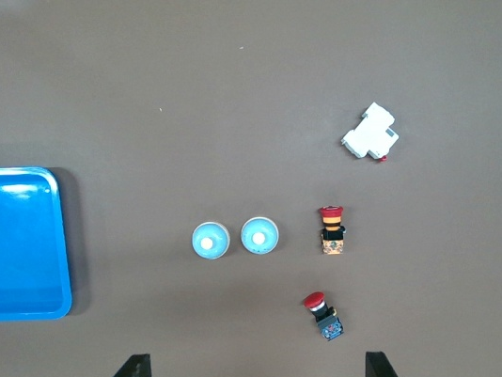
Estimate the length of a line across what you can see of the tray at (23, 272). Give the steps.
Real size ≈ 26.0 cm
Opposite edges: (25, 167), (25, 319)
Apparent size = 319 - 167 = 152 px
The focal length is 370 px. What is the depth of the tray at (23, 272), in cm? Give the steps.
Depth = focal length * real size / apparent size = 370 * 26.0 / 152 = 63.3 cm
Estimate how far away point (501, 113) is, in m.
0.587
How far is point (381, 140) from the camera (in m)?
0.568
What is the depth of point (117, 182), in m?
0.624
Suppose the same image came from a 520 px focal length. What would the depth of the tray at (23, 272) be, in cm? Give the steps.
Depth = focal length * real size / apparent size = 520 * 26.0 / 152 = 88.9 cm
